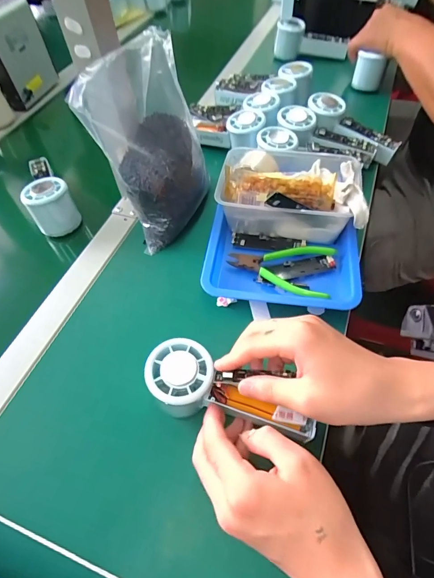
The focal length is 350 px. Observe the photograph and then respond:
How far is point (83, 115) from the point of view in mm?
345

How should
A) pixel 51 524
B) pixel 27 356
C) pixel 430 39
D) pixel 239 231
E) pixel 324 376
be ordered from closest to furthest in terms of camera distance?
pixel 324 376
pixel 51 524
pixel 27 356
pixel 239 231
pixel 430 39

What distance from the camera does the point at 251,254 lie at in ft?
1.396

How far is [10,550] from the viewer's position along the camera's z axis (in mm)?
270

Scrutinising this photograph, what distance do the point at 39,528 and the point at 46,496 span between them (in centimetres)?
2.6

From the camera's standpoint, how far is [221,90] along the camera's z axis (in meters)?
0.620

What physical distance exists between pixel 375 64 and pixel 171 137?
1.436ft

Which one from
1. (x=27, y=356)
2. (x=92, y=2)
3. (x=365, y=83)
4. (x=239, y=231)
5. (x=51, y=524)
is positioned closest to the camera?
(x=51, y=524)

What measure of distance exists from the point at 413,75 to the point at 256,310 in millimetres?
434

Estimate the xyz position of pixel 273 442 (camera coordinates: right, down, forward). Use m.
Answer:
(0.041, 0.111, 0.251)

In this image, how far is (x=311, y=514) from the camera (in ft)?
0.730

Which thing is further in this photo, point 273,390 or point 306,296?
point 306,296

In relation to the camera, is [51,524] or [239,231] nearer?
[51,524]

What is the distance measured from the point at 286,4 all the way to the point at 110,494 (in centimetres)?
96.4

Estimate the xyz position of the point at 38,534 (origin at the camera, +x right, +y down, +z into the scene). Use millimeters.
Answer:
(-146, 201, 283)

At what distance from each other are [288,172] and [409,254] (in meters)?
0.348

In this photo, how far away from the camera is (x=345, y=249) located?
1.363ft

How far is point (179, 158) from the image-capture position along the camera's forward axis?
0.405 meters

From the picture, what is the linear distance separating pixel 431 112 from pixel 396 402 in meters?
0.466

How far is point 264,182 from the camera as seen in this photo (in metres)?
0.398

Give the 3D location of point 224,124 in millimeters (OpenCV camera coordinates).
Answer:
(12, -251, 532)

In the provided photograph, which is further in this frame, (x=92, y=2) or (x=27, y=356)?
(x=27, y=356)

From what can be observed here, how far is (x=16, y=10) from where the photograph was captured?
61.1 centimetres
